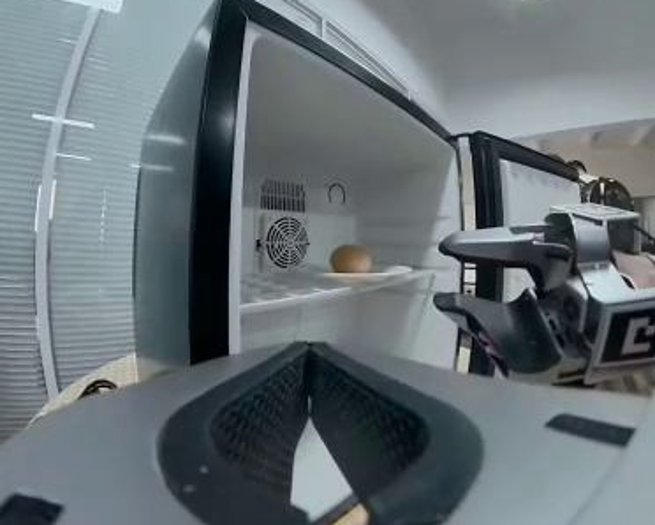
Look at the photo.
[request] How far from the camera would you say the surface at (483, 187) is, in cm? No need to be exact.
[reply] approx. 38 centimeters
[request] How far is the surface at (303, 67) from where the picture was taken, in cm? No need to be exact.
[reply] approx. 18 centimeters
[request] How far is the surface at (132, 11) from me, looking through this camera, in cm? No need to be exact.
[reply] approx. 53 centimeters
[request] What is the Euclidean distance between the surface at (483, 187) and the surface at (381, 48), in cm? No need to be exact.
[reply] approx. 204 centimeters
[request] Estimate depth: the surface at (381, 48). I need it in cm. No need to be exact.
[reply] approx. 168 centimeters
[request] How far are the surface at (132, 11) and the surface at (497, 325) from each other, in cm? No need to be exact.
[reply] approx. 126 centimeters
